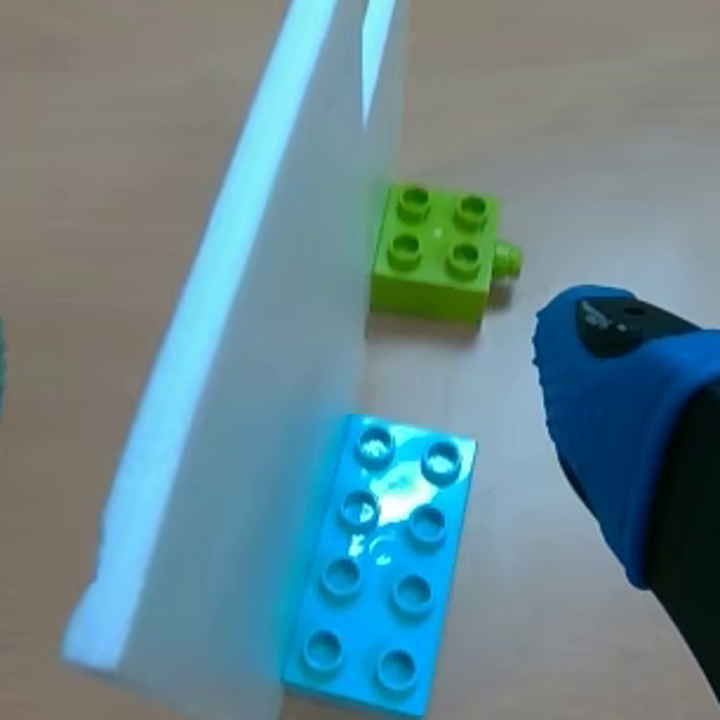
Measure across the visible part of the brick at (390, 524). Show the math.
Real size ≈ 6.3 cm
Opposite edges: (351, 702), (412, 426)
Size in pixels = sqrt((412 - 351)^2 + (702 - 426)^2) = 283 px
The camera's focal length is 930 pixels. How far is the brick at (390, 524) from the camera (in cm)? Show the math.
Depth = focal length * real size / size in pixels = 930 * 6.3 / 283 = 20.7 cm
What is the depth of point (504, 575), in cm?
23.0
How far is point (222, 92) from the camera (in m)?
0.317
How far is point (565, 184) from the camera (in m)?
0.292
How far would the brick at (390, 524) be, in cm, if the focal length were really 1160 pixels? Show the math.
Depth = focal length * real size / size in pixels = 1160 * 6.3 / 283 = 25.8 cm
